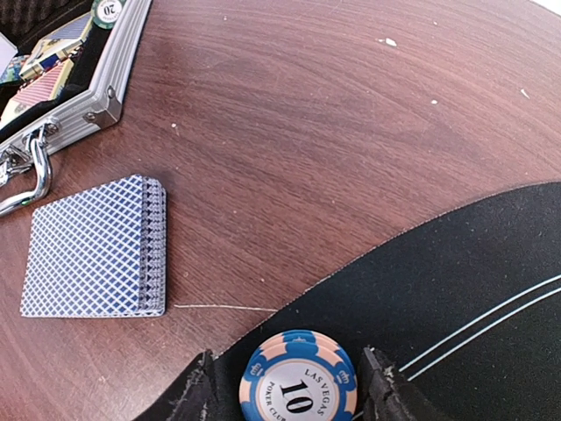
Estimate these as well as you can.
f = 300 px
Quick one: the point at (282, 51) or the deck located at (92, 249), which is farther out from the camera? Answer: The point at (282, 51)
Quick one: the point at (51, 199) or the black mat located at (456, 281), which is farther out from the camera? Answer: The point at (51, 199)
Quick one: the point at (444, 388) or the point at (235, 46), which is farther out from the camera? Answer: The point at (235, 46)
